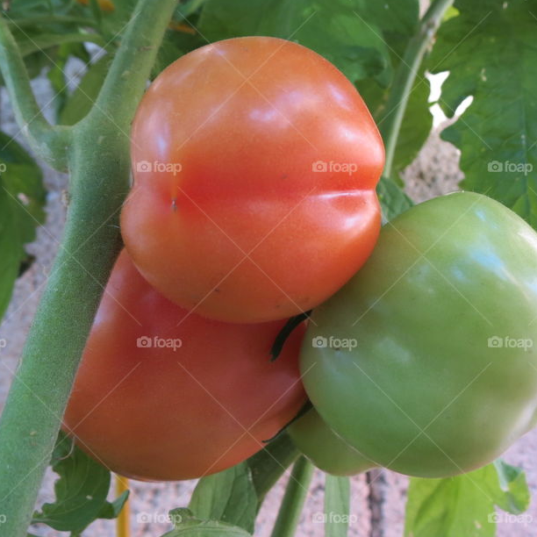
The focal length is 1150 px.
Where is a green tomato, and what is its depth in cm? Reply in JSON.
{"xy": [442, 340], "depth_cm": 28.4}
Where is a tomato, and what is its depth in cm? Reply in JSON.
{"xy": [253, 182], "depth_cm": 27.7}
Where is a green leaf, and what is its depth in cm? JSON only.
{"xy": [516, 103], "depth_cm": 35.4}
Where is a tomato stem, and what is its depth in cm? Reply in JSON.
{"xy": [412, 66], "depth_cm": 41.1}
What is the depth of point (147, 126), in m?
0.280
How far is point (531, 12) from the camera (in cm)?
37.9
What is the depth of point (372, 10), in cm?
34.8
